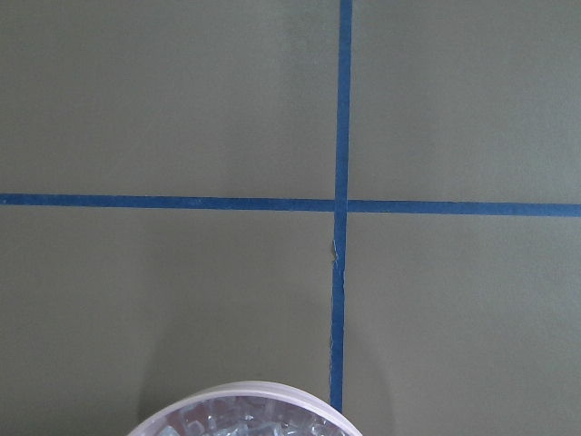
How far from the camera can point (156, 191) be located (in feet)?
1.171

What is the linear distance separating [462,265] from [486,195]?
6.0 cm

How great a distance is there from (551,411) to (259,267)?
0.851ft

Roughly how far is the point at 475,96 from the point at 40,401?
1.462 feet

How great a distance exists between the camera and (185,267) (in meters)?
0.353

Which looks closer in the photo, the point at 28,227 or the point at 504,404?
the point at 504,404

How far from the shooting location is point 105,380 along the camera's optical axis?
35.4cm

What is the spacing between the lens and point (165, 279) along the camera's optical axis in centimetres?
35.4

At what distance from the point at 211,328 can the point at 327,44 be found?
25.7 cm

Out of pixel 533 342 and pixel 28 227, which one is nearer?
pixel 533 342

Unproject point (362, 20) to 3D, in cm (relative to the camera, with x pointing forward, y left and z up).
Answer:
(35.1, -5.9, 16.4)

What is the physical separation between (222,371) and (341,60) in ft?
0.908

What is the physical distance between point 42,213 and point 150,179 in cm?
9.9

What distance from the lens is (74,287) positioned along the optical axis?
35.8 centimetres

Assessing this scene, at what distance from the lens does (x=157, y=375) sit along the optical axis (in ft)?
1.152

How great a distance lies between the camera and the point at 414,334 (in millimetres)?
340

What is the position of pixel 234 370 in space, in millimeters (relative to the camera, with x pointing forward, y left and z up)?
(347, 47, -127)

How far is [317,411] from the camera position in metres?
0.242

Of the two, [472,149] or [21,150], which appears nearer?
[472,149]

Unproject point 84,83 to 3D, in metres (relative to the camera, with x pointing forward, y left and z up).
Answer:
(0.364, 0.180, 0.116)

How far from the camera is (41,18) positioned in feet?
1.210
